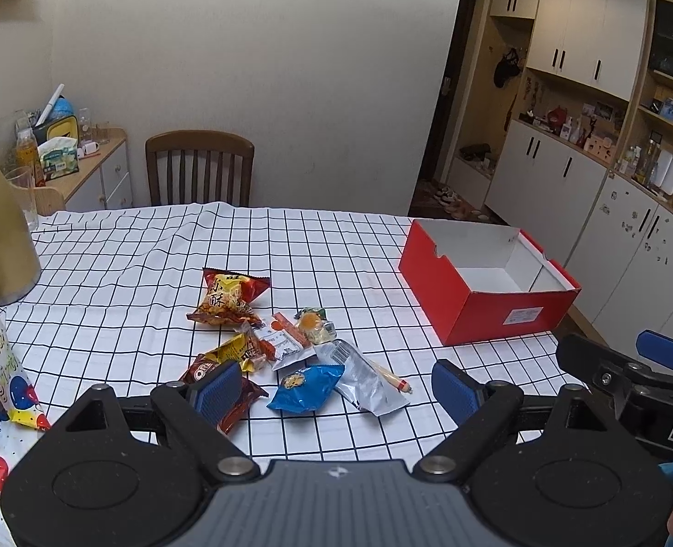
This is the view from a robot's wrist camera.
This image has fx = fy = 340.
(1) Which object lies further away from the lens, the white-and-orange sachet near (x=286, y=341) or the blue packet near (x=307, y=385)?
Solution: Looks like the white-and-orange sachet.
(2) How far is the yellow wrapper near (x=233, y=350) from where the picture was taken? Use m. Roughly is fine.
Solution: That's 0.40 m.
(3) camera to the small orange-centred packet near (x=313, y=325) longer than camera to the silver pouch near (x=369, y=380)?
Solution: yes
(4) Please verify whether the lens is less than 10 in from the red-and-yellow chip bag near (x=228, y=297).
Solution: no
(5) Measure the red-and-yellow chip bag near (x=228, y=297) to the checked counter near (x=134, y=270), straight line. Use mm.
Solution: About 230 mm, straight-line.
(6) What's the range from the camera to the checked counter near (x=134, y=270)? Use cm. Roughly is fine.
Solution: 52 cm from the camera.
